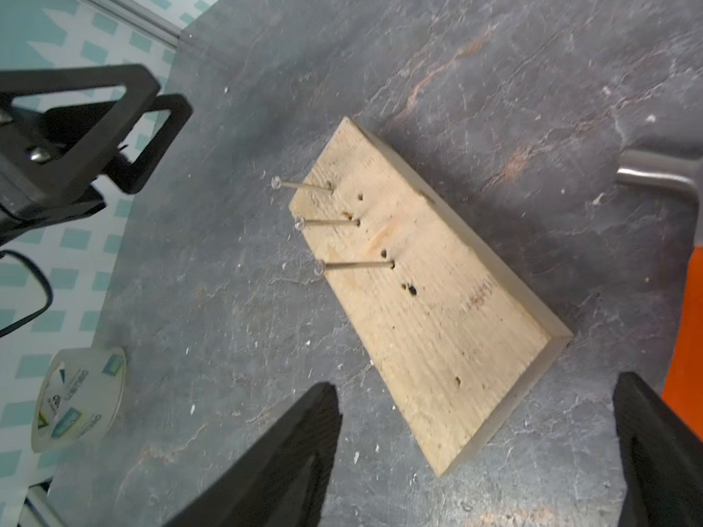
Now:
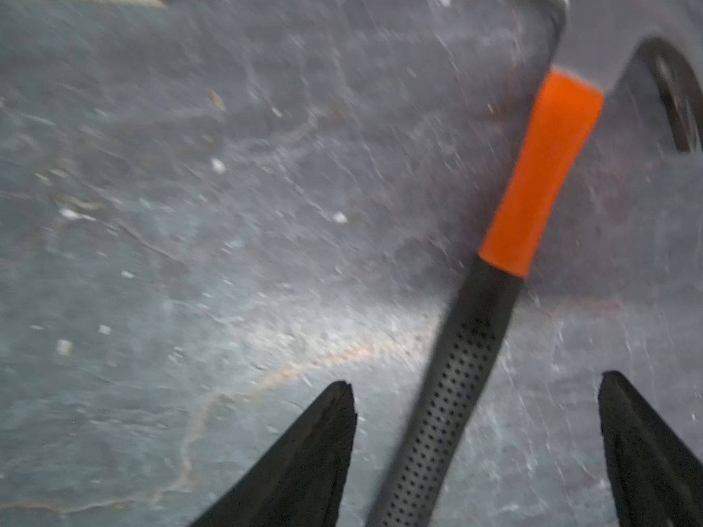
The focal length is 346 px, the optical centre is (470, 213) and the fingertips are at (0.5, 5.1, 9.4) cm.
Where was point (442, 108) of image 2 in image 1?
[604, 283]
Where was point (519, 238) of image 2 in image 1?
[690, 408]
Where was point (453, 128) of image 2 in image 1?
[615, 299]
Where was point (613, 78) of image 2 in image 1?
out of view
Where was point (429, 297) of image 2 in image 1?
[610, 467]
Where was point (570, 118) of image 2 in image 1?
out of view
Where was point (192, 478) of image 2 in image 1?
out of view
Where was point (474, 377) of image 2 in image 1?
out of view
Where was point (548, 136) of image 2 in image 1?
out of view
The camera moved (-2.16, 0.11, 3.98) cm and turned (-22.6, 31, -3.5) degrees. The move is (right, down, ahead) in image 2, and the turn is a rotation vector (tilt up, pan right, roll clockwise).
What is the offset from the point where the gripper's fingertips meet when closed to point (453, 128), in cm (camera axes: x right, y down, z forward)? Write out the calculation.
Match in image 1: (615, 299)
Lens distortion: small
Corrected for the turn = (615, 299) rotated by (22.6, -31, 3.5) degrees = (416, 158)
Parallax in x = 416 - 453 = -37 px
Pixels from centre = 416 - 470 = -54 px
Depth = (focal length * move right - pixels from centre * move ahead) / parallax = (346 * (-2.16) - (-54) * 3.98) / (-37) = (-747.36 - (-214.92)) / (-37) = -532.44 / (-37) = 14.4 cm
Right of the camera: about -0.7 cm
Down from the camera: about -3.3 cm
Offset = (right, down, depth) - fingertips = (-0.7, -3.3, 14.4) - (0.5, 5.1, 9.4) = (-1.2, -8.4, 5.0) cm
If I closed now, would that point be between the fingertips? no
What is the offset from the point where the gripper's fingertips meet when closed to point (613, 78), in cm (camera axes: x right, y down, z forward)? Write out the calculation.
Match in image 1: out of view, so can't triangulate
Estimated depth: about 13.1 cm
Right of the camera: about 5.4 cm
Down from the camera: about -4.8 cm
Offset = (right, down, depth) - fingertips = (5.4, -4.8, 13.1) - (0.5, 5.1, 9.4) = (4.9, -9.9, 3.7) cm
If I closed now, would that point be between the fingertips? no
